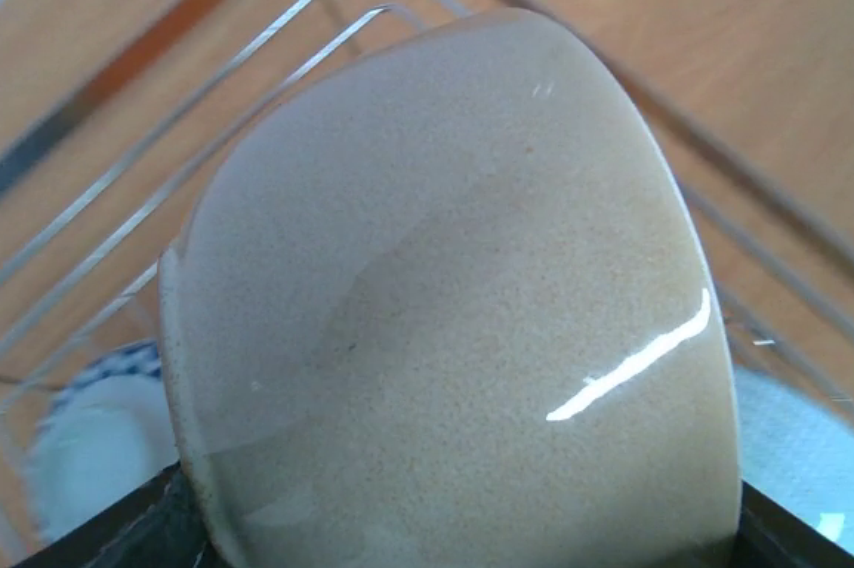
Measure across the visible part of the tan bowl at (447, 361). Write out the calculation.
Physical size: about 6.9 cm
Opposite edges: (166, 374), (710, 285)
Size in pixels = sqrt((710 - 166)^2 + (374 - 285)^2) = 551 px
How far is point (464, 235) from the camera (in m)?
0.067
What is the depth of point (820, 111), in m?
0.288
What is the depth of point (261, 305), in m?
0.073
